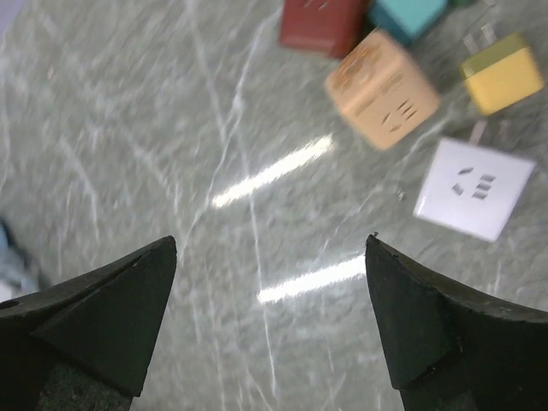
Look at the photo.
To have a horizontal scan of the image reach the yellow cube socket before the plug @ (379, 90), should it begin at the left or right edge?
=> Right
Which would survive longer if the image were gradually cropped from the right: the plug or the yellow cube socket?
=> The plug
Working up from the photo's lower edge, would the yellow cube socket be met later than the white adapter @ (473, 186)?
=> Yes
